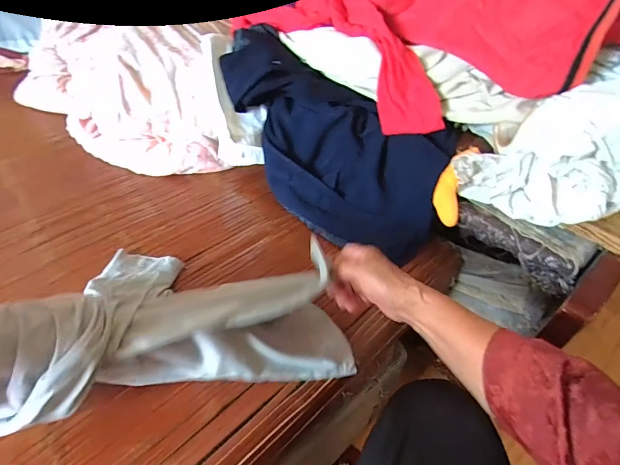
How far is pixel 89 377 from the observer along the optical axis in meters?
0.357

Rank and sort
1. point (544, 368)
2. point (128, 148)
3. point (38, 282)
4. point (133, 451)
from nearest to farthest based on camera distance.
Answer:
point (544, 368), point (133, 451), point (38, 282), point (128, 148)

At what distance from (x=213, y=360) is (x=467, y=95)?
0.588 meters

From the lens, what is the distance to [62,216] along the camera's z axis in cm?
70.8

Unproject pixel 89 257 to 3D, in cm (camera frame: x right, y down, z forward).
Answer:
(-36.6, 4.1, 63.5)

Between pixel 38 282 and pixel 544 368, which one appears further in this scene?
pixel 38 282

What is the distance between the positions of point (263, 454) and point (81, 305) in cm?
27.7

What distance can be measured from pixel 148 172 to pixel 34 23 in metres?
0.922

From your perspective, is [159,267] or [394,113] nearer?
[159,267]

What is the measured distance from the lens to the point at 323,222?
72.8 centimetres

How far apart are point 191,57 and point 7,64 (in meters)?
0.817

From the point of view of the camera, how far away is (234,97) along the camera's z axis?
71.6cm

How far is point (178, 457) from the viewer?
42.8 centimetres

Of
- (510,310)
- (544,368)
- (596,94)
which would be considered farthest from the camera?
(510,310)

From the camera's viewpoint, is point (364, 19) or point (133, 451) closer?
point (133, 451)

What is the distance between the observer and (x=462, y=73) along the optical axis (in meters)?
0.673

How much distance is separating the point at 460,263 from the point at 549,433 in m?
0.398

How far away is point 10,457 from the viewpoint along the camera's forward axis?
419 mm

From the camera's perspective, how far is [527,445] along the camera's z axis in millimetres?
339

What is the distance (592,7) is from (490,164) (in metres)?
0.253

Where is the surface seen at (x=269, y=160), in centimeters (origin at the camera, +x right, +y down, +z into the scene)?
(-8.0, -14.0, 76.0)

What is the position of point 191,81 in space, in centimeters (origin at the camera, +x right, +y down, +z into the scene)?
(-24.1, -30.5, 77.8)

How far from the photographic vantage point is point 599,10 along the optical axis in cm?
56.3
